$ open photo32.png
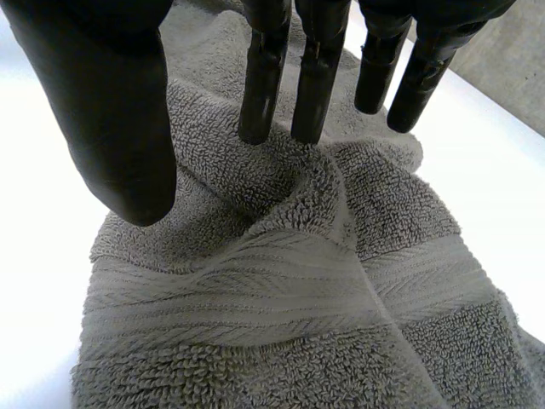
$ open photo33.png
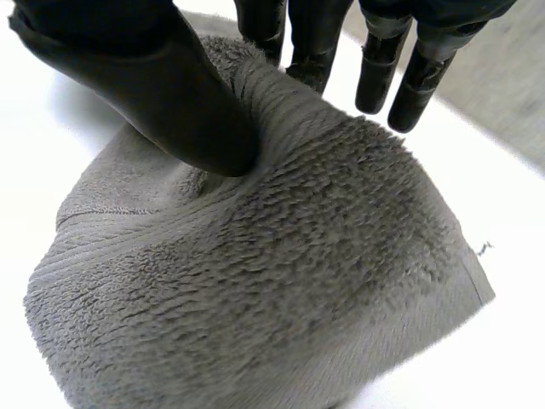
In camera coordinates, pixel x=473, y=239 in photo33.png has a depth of 384 millimeters.
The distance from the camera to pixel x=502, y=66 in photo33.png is 578 millimeters.
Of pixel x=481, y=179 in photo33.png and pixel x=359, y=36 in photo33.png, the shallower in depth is pixel x=481, y=179 in photo33.png.
